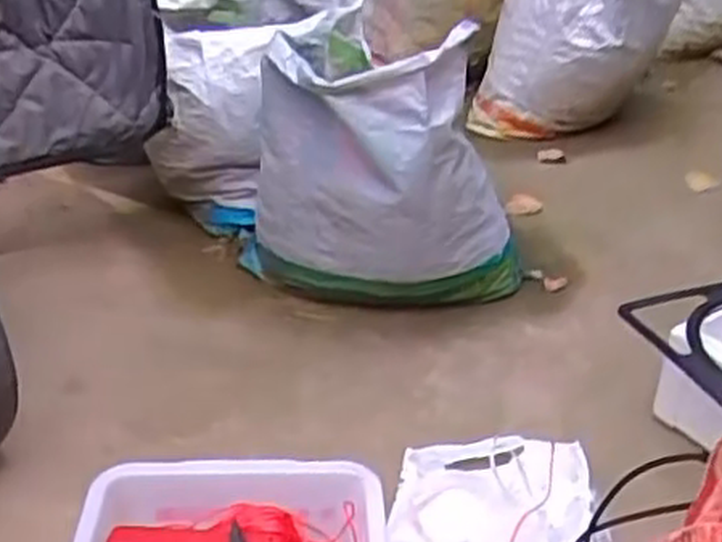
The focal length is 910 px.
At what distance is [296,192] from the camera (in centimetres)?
132.2

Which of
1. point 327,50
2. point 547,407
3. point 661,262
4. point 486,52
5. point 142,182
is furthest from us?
point 486,52

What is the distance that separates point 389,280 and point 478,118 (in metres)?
0.82

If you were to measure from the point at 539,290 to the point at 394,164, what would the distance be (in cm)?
37.9

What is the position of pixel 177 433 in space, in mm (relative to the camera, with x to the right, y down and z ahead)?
(-244, 216, 1194)

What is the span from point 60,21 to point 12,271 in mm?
414

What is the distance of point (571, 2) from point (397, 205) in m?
0.83

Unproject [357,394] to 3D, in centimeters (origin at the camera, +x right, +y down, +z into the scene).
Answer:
(-0.5, 17.3, 126.2)

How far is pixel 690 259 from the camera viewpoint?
5.452ft

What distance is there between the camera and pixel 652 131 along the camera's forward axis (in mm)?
2042

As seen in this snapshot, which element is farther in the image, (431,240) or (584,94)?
(584,94)

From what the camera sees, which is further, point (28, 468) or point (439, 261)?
point (439, 261)

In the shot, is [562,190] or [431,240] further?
[562,190]

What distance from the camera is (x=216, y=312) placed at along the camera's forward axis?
141.9 centimetres

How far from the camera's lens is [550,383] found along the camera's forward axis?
1.28 m

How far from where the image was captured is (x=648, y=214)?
172.8cm

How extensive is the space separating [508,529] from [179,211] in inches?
40.69

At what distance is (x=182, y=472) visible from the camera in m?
0.96

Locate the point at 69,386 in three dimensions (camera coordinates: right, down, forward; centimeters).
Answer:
(-39.9, 15.8, 123.1)

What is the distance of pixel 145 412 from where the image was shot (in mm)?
1211

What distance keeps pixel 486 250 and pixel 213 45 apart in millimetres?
561

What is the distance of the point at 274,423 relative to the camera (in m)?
1.21

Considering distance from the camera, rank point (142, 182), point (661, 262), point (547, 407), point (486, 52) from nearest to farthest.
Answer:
point (547, 407) → point (661, 262) → point (142, 182) → point (486, 52)
